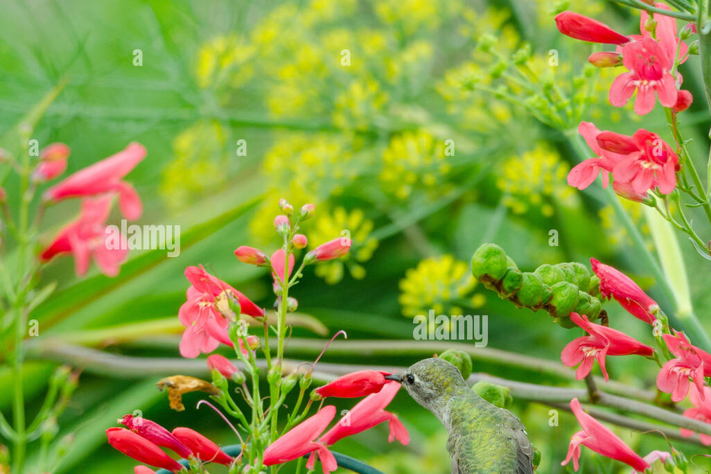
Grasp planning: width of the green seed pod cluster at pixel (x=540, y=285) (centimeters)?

1.8 centimeters

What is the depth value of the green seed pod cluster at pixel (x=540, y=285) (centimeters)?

43.9 centimeters

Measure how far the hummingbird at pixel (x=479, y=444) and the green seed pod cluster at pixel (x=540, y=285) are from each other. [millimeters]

84 millimeters

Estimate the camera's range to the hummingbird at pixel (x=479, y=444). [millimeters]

491 millimeters

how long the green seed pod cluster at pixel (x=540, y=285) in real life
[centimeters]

5.0 centimeters

